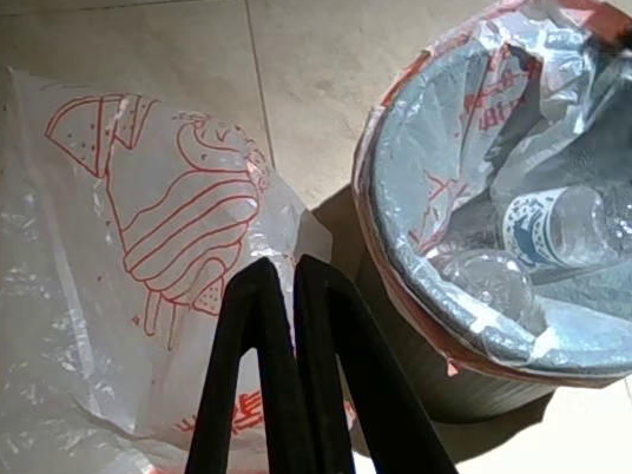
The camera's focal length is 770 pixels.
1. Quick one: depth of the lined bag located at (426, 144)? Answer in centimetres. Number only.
55.4
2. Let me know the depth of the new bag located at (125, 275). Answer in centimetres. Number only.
63.1
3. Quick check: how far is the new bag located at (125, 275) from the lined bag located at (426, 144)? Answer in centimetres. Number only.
26.4
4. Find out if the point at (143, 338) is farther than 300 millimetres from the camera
Yes
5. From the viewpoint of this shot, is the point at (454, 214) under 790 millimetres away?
Yes
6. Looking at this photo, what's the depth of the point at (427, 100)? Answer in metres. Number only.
0.555
